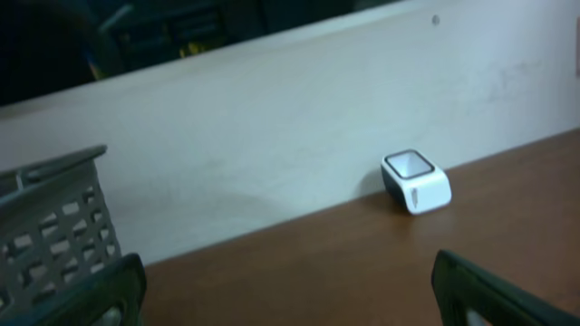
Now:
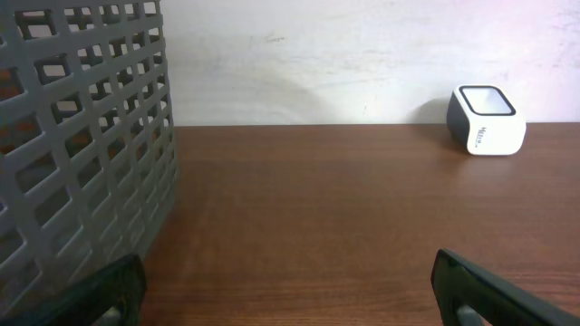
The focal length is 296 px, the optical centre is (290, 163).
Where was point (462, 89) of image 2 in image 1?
[387, 159]
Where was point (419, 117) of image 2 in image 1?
[363, 189]
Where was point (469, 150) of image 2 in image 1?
[411, 212]
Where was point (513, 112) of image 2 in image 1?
[433, 169]
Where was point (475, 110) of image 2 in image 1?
[402, 176]
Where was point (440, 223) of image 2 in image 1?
[402, 296]
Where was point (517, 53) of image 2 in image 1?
[420, 118]
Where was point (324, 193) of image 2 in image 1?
[293, 298]
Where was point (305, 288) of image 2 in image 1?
out of view
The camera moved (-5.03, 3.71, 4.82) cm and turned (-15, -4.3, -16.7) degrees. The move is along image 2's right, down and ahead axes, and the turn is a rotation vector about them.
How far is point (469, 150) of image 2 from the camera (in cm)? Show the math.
Same point in image 1: (411, 212)
Lens distortion: small
Without the rotation = (411, 212) rotated by (15, 4.3, 16.7) degrees = (426, 172)
Shift in x = 426 - 469 = -43 px
Pixels from centre = 426 - 290 = 136 px
Depth = (focal length * move right - pixels from centre * move ahead) / shift = (296 * (-5.03) - 136 * 4.82) / (-43) = (-1488.88 - 655.52) / (-43) = -2144.4 / (-43) = 49.9 cm
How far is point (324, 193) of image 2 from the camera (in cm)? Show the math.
Same point in image 1: (293, 298)
Lens distortion: small
Without the rotation = (293, 298) rotated by (15, 4.3, 16.7) degrees = (289, 212)
Shift in x = 289 - 324 = -35 px
Pixels from centre = 289 - 290 = -1 px
Depth = (focal length * move right - pixels from centre * move ahead) / shift = (296 * (-5.03) - (-1) * 4.82) / (-35) = (-1488.88 - (-4.82)) / (-35) = -1484.06 / (-35) = 42.4 cm
